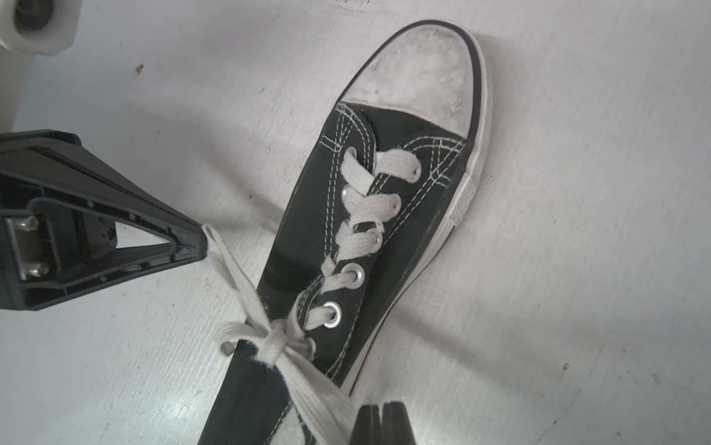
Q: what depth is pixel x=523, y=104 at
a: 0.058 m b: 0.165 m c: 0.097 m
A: b
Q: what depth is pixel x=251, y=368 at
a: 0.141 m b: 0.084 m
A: a
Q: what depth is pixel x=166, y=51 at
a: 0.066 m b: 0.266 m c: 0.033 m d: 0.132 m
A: b
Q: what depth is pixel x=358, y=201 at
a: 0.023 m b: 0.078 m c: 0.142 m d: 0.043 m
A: c
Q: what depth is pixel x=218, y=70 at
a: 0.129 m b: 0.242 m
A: b
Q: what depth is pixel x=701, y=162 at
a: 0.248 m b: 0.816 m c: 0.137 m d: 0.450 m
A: c
